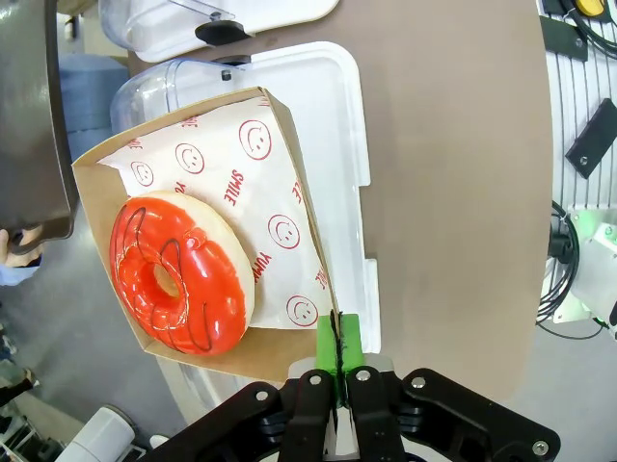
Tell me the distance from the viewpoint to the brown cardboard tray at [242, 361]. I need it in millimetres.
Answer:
186mm.
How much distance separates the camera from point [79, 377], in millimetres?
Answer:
2434mm.
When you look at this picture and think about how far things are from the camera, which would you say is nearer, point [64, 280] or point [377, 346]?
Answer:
Point [377, 346].
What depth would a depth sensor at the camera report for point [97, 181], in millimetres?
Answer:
175mm.
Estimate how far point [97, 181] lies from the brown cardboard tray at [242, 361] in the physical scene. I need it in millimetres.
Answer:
133mm.
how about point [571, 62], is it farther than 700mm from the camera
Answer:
No.
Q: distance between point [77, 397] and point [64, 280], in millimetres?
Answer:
1480mm.
